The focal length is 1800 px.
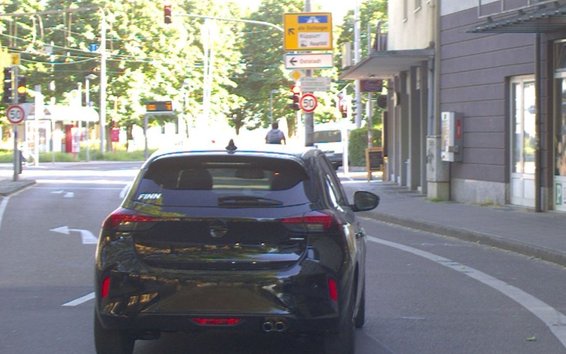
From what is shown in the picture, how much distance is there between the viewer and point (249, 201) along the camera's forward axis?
1112cm

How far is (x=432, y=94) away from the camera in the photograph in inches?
1817

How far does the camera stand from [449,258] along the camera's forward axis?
23.5 meters

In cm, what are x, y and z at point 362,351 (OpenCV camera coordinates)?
(50, 108, 1119)

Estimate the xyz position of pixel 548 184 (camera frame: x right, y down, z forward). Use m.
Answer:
(4.86, 0.14, 32.93)

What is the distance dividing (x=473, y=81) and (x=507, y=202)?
3.59 meters

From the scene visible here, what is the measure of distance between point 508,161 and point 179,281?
24.7m

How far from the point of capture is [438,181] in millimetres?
46269

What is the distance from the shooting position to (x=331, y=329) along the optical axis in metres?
10.7

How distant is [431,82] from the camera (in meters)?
46.1

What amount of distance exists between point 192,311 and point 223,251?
417mm

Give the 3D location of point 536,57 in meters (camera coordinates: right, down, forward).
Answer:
(4.68, -2.20, 33.16)

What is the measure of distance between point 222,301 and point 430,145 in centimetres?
3562

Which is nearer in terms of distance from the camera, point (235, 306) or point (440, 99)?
point (235, 306)

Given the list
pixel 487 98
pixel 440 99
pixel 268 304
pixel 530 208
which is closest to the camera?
pixel 268 304

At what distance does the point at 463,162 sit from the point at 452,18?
11.2 feet

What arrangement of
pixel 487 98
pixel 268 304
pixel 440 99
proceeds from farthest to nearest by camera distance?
1. pixel 440 99
2. pixel 487 98
3. pixel 268 304

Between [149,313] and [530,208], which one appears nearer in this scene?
[149,313]

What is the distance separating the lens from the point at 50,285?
18.3m

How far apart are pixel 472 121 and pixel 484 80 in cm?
86

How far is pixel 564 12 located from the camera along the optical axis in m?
27.0

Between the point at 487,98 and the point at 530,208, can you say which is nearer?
the point at 530,208

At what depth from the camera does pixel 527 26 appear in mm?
29403
